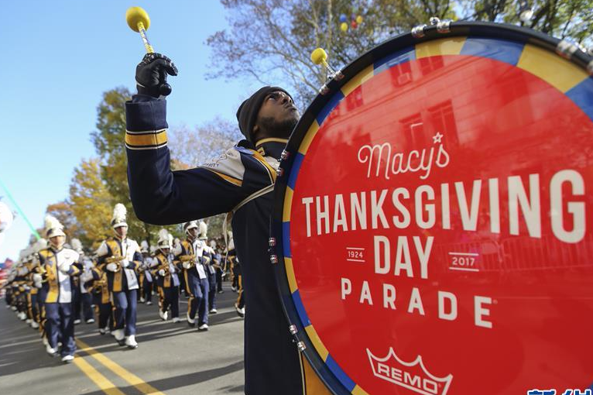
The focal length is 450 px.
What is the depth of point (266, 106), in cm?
175.2
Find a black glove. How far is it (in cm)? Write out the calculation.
Location: (155, 75)
Endpoints: (149, 94), (159, 53)
Span in pixels = sqrt((159 - 149)**2 + (94 - 53)**2) = 42 px
True span ~ 14.3 cm
Distance = focal length * true span / span in pixels = 450 * 14.3 / 42 = 153.2 cm
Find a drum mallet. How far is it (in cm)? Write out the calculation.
Location: (141, 27)
Endpoints: (132, 6), (167, 94)
Span in pixels = sqrt((167 - 132)**2 + (94 - 6)**2) = 95 px
True span ~ 33.7 cm
Distance = focal length * true span / span in pixels = 450 * 33.7 / 95 = 159.6 cm
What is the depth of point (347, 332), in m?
1.400
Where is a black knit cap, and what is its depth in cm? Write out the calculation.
Location: (253, 109)
Endpoints: (240, 130), (269, 86)
Span in pixels = sqrt((269 - 240)**2 + (130 - 86)**2) = 53 px
True span ~ 20.7 cm
Distance = focal length * true span / span in pixels = 450 * 20.7 / 53 = 175.8 cm
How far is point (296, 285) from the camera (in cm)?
148.5
